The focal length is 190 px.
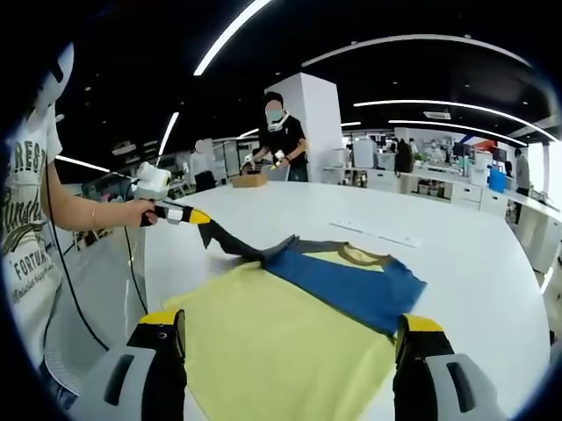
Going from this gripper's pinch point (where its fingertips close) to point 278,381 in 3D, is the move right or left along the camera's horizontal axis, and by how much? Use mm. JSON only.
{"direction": "left", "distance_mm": 21}

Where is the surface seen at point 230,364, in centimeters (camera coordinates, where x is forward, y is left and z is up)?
(17.9, 7.2, -17.2)

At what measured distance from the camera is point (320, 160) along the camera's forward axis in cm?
295.1

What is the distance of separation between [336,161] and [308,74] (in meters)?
1.808

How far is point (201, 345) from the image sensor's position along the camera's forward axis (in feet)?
0.682

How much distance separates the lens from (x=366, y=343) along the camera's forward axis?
19.4 cm

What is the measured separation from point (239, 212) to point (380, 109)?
6.327 m

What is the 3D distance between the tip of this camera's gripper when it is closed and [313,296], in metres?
0.184

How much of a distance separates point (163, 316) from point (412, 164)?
2570 millimetres

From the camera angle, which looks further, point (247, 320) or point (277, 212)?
point (277, 212)

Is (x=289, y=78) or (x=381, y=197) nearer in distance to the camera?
(x=381, y=197)

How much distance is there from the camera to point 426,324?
3.04 inches

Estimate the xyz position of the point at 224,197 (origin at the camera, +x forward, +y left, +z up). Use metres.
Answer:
(1.213, 0.436, 0.204)

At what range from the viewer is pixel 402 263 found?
341 mm

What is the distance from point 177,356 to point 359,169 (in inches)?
102.94

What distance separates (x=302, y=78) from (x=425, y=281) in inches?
130.51

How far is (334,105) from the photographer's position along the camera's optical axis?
2.879 m

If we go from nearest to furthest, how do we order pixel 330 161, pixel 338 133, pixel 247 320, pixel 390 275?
pixel 247 320 → pixel 390 275 → pixel 330 161 → pixel 338 133

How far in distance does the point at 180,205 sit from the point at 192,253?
21.4cm

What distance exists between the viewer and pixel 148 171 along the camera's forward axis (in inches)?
11.37

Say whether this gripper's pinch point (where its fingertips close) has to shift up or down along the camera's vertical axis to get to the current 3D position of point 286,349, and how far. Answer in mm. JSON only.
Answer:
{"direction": "down", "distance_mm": 97}

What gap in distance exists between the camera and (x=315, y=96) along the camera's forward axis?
2.601 m

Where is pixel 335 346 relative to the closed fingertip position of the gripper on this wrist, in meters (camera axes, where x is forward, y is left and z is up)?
(0.070, -0.050, -0.098)

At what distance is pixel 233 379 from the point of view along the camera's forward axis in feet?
0.519

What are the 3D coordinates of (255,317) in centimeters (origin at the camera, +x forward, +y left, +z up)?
(25.2, 4.9, -13.5)

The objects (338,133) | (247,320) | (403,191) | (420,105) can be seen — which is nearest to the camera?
(247,320)

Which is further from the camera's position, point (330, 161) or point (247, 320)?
point (330, 161)
